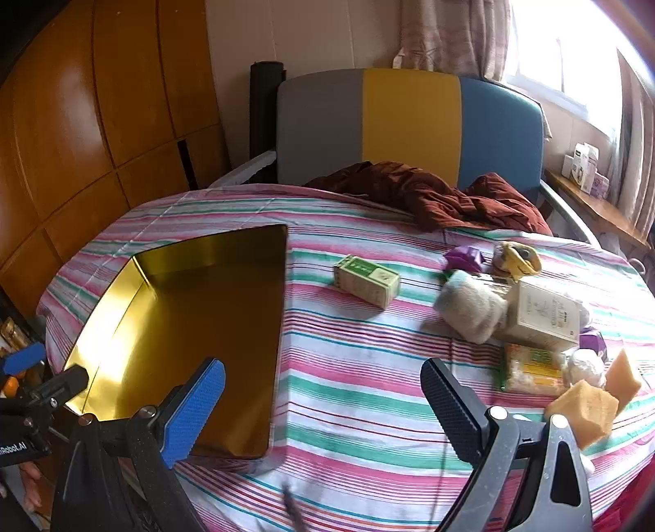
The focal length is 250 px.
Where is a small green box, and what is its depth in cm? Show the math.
Position in the image: (366, 279)
Edge pixels: (358, 297), (374, 263)
Size in pixels = √((374 − 358)² + (297 − 263)²) = 38 px
Physical size ≈ 4.3 cm
Distance from the camera = focal length × physical size ÷ size in pixels = 250 × 4.3 ÷ 38 = 28.3 cm
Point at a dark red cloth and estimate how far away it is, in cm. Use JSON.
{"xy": [434, 196], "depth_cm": 37.0}
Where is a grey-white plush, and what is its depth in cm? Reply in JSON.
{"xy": [471, 307], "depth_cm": 21.2}
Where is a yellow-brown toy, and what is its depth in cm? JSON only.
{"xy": [516, 256], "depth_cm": 25.4}
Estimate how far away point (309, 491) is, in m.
0.143
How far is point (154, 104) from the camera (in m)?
0.730
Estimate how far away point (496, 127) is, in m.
0.628
